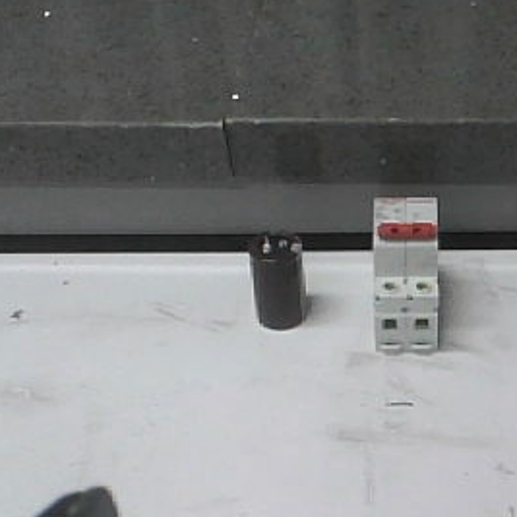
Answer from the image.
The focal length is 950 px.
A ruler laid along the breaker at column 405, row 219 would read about 3.3 inches.
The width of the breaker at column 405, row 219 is 1.3 inches.
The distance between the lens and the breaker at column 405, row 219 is 20.1 inches.
